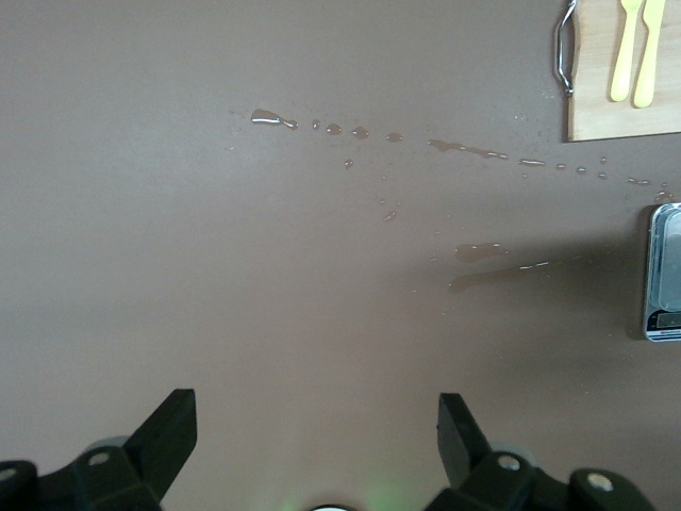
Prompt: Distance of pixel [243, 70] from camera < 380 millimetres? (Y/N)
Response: N.

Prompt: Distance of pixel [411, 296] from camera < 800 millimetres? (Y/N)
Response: Y.

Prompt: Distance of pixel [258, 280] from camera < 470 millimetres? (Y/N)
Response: N.

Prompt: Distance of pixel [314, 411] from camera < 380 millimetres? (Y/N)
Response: N.

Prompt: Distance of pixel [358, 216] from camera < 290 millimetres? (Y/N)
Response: N.

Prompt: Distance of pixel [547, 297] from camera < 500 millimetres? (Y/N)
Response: N.

